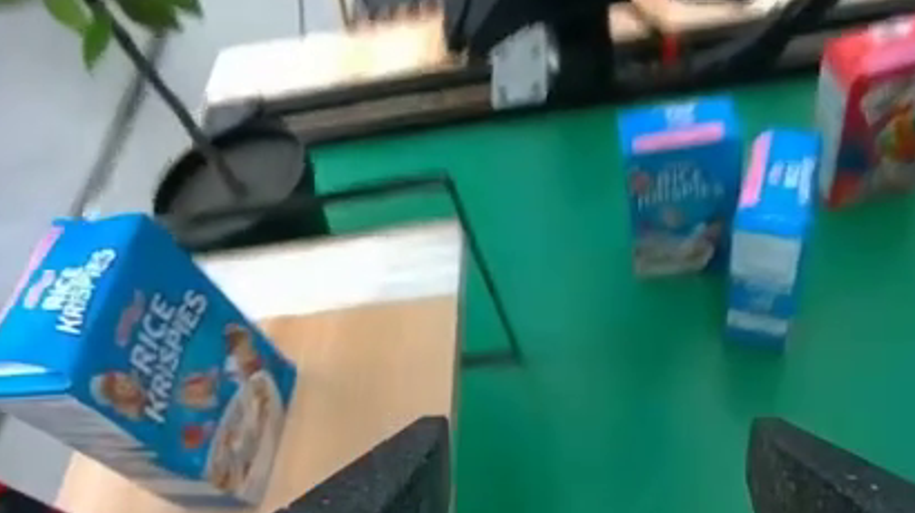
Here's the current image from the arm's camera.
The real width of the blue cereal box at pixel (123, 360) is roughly 8.0 cm.
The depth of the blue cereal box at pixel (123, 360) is 24.8 cm.
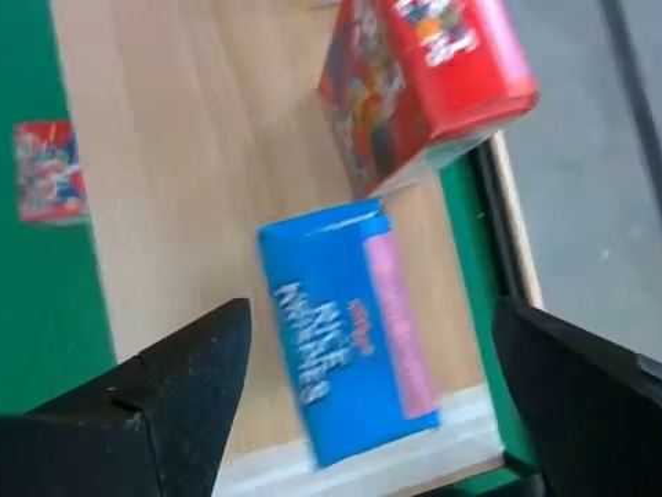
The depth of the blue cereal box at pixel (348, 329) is 13.2 cm.
